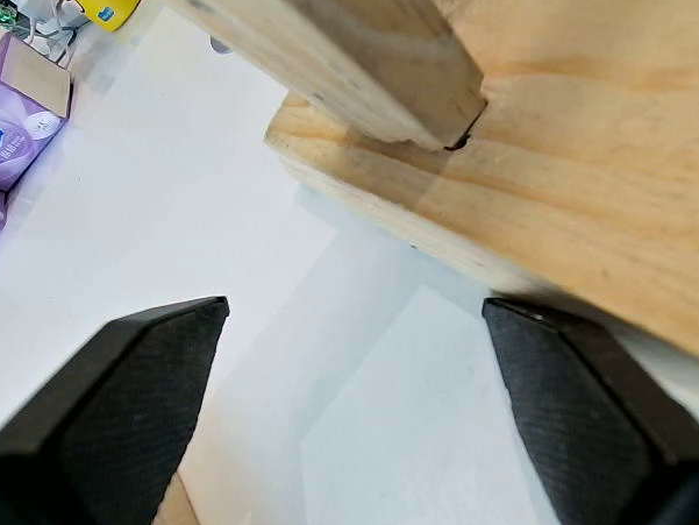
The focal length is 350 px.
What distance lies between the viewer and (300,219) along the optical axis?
143 mm

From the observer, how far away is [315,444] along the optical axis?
10.6 centimetres

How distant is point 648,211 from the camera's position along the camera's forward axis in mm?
61

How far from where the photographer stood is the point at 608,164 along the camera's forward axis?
0.07m

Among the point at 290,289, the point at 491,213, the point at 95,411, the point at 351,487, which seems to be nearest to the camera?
the point at 95,411

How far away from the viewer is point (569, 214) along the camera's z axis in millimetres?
67

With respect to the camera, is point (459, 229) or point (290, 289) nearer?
point (459, 229)

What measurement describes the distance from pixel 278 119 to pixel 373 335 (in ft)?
0.29

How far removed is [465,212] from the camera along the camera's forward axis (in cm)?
7.7

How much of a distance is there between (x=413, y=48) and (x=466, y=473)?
93mm

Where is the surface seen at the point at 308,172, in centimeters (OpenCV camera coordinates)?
(-1.4, -3.1, 12.3)

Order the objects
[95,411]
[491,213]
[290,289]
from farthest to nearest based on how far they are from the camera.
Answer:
[290,289] → [491,213] → [95,411]

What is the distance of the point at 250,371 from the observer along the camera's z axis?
0.418ft

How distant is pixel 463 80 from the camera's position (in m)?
0.08

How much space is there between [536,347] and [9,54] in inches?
20.69

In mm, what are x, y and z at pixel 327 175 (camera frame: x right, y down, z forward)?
(-7, -27, 109)

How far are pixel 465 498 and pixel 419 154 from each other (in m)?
0.08

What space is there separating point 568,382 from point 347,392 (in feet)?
0.21

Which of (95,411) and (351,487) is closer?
(95,411)

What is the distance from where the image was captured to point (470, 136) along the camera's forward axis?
0.270ft

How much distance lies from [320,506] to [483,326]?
69mm

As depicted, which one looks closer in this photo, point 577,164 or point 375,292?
point 577,164

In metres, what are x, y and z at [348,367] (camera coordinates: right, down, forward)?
(0.000, 0.033, 0.110)
